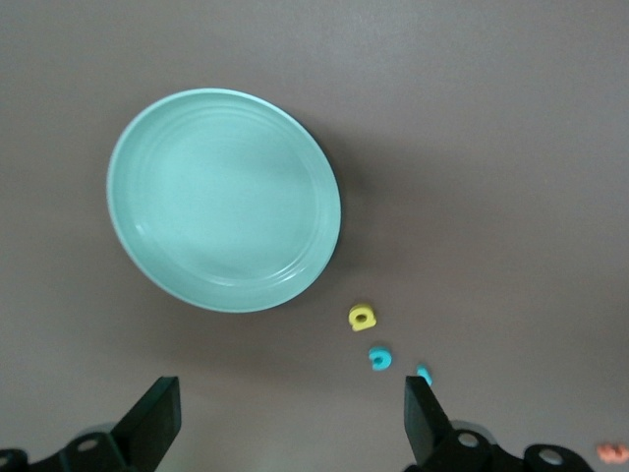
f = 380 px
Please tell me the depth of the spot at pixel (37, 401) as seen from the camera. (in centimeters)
45.8 centimeters
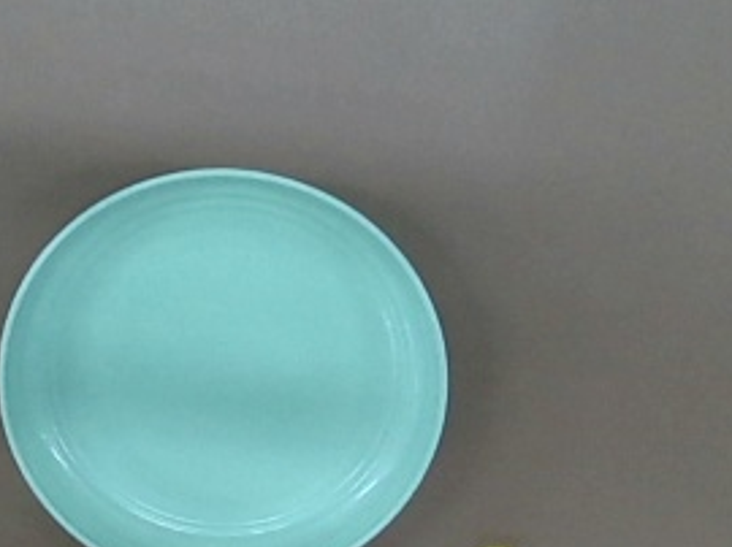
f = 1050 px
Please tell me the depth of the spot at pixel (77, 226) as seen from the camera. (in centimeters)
42.9 centimeters
